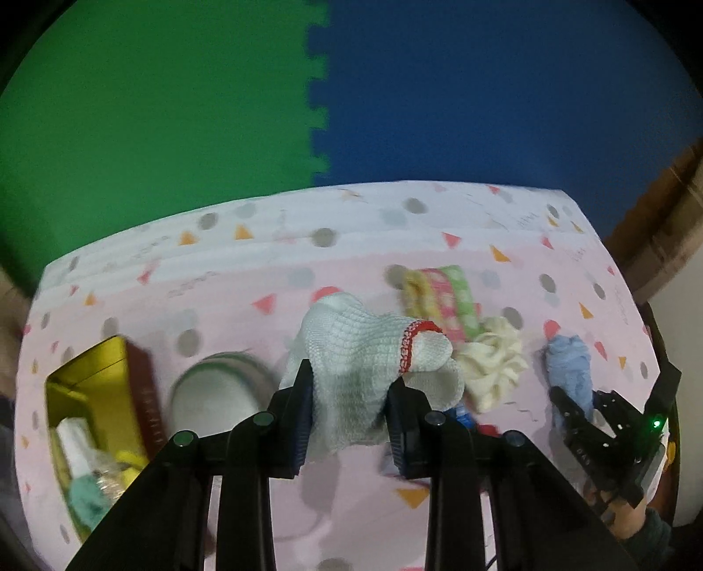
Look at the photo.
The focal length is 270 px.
How far is point 407,262 from the blue sock at 569,365? Report lengths in cm.

22.4 cm

Distance from camera: which is greater, point 292,129 or the steel bowl at 215,391?

Point 292,129

Looking at this photo, what's the depth of the blue sock at 569,365? Report lengths in cm.

21.1 cm

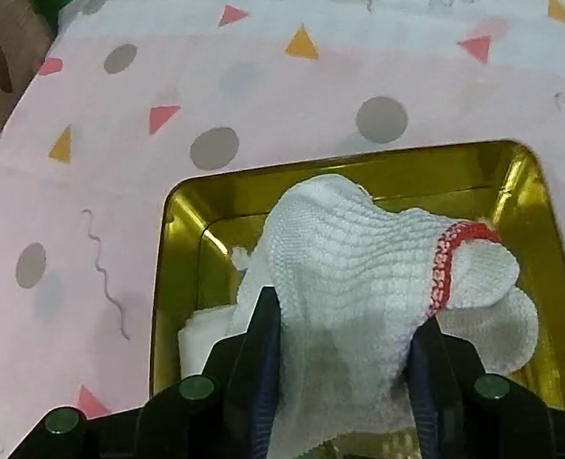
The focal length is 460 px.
How far is point 84,440 from the open gold tin at 540,200? Report lengths in cm.

18.6 cm

Distance from camera: which is greater, point 75,135 or the open gold tin at 540,200?

Point 75,135

Looking at this photo, what's the depth of point 443,138? Report lengths in cm.

24.6 cm

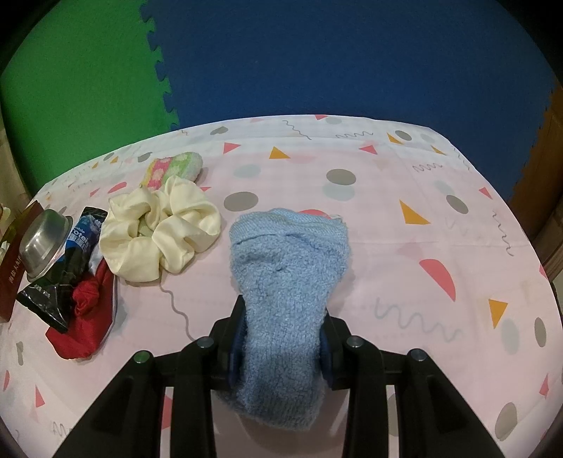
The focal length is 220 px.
How far is the pink patterned tablecloth at 405,183 from the fuzzy light-blue sock at 285,282? Report lengths in cm.

19.0 cm

Distance from camera: which is greater, the cream scrunchie at 158,229 or the pink patterned tablecloth at 405,183?

The pink patterned tablecloth

Looking at this photo, what's the depth of point 203,289? Report lengths in cm.

13.7 cm

